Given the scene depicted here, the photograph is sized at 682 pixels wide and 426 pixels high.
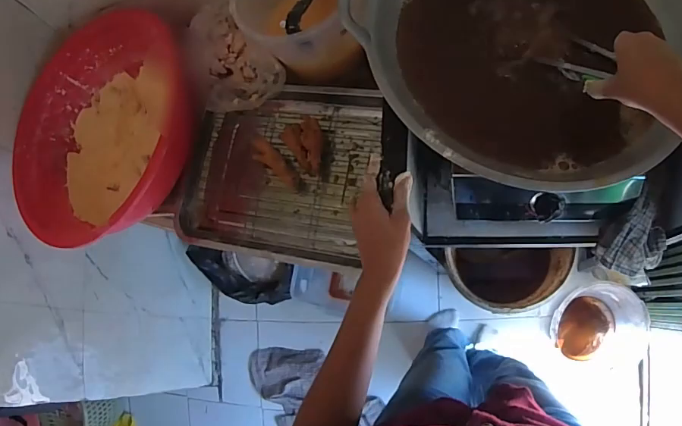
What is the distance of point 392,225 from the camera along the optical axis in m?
0.501

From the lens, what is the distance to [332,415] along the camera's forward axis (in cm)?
42.9

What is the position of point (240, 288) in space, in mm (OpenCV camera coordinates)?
(-299, 221, 1351)

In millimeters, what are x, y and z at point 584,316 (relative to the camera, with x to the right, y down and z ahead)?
(706, 315, 1222)

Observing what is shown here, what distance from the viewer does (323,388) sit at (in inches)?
17.63

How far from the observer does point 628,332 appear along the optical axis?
1.165 m

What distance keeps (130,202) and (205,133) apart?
0.686 ft

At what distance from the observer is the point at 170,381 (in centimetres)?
126.9

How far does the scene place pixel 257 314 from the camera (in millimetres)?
1506

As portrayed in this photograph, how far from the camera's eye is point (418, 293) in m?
1.349

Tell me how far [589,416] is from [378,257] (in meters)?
1.113

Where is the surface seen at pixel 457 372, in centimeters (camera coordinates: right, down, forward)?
(20.5, 29.3, 80.1)

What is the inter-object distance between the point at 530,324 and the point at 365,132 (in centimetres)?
85.5

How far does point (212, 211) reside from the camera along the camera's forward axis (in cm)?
80.3

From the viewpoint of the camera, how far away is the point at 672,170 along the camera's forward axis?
54.5cm
